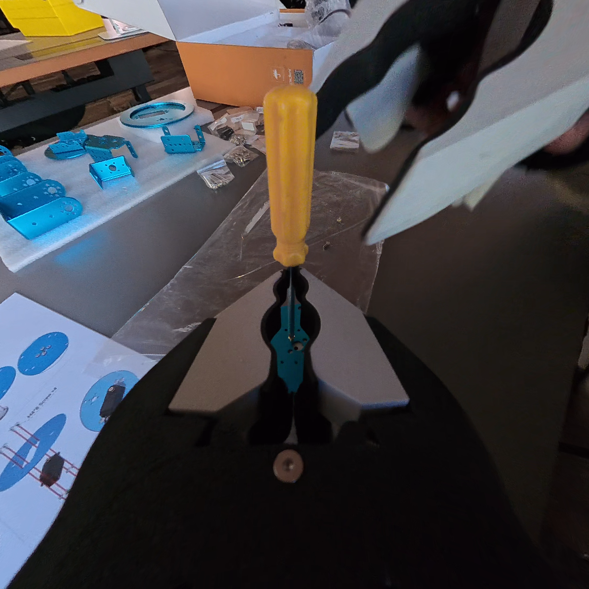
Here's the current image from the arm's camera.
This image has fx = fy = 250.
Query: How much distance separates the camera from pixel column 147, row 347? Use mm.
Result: about 195 mm
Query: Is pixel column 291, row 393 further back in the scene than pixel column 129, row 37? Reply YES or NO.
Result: NO
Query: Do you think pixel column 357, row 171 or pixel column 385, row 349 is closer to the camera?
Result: pixel column 385, row 349
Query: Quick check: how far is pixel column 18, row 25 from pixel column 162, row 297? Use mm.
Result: about 1674 mm
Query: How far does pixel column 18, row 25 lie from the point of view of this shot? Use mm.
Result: about 1001 mm
